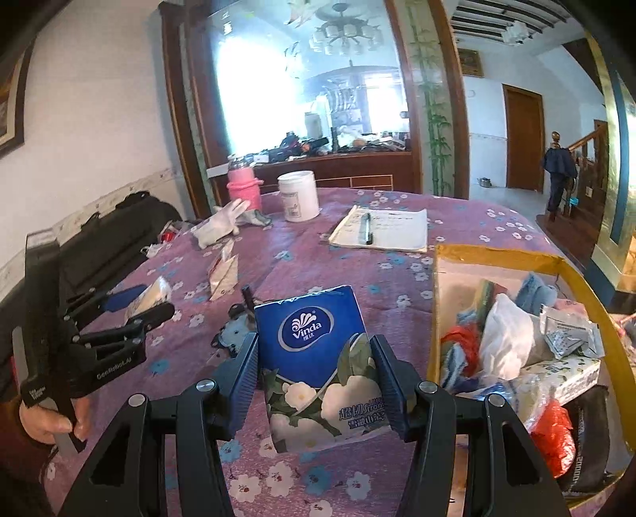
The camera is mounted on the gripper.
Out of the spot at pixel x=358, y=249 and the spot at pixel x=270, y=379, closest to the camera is the spot at pixel x=270, y=379.
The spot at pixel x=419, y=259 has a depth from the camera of 352 millimetres.
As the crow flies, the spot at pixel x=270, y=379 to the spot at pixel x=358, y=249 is 328 millimetres.
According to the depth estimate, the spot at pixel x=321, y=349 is 105 millimetres from the camera.
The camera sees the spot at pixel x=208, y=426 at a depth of 60 millimetres.
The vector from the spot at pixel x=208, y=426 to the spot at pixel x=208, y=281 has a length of 357 millimetres.
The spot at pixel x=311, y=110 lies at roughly 1172 millimetres from the camera.
